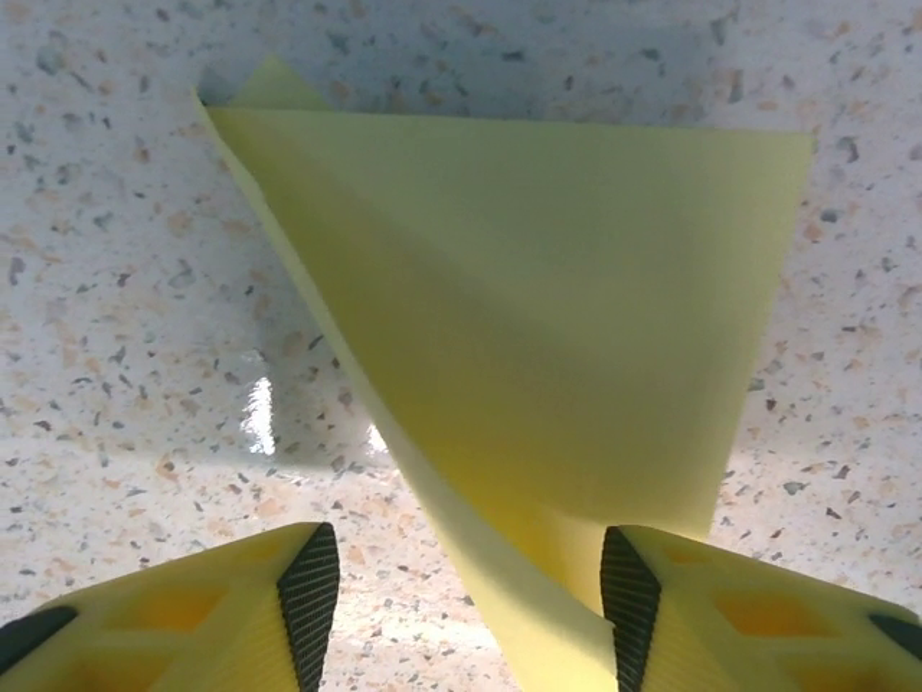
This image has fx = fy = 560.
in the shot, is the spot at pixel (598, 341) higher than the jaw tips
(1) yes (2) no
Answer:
1
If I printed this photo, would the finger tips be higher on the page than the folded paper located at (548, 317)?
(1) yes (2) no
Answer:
2
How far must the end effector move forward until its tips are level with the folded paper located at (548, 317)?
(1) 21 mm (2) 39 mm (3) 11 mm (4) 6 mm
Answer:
1
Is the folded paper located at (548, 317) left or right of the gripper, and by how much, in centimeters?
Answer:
right by 1.3 cm
